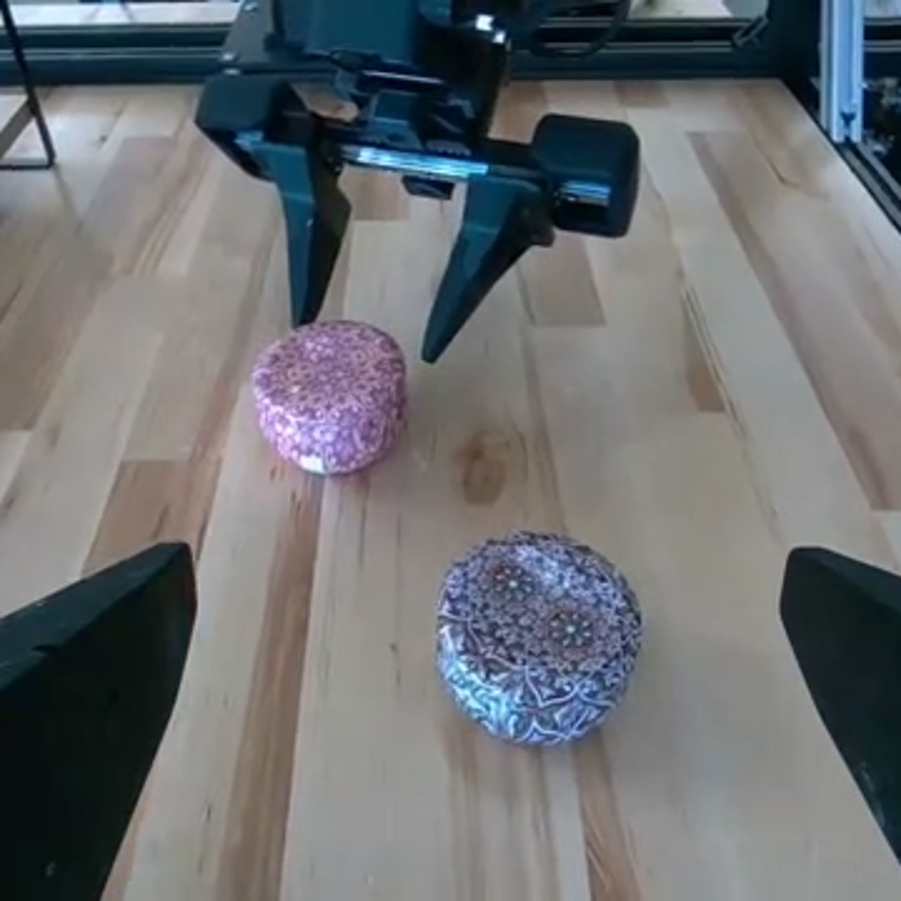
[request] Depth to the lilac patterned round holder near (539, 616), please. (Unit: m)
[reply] Estimated at 0.246m.
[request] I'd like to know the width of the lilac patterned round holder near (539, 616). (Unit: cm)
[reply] 5.9cm, roughly.
